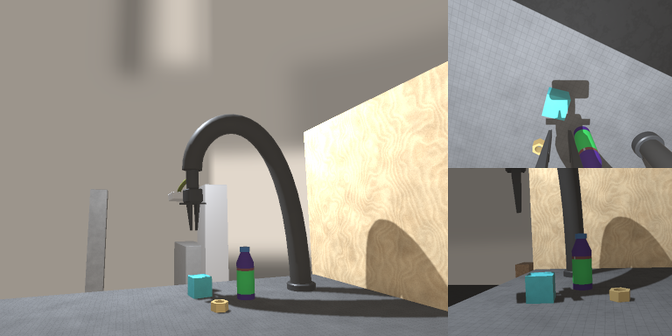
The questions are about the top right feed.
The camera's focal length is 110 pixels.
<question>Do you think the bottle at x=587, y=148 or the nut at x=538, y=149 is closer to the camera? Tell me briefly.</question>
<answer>That's the bottle.</answer>
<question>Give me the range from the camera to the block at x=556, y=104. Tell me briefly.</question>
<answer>The depth is 25.0 cm.</answer>
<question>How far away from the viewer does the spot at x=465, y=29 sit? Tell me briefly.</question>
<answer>Around 25.8 cm.</answer>
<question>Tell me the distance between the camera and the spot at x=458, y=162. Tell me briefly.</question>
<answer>36.1 cm from the camera.</answer>
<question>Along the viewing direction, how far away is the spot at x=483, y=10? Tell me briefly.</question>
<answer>That's 24.8 cm.</answer>
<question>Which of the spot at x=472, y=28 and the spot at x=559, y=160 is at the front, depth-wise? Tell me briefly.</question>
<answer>The spot at x=472, y=28 is nearer.</answer>
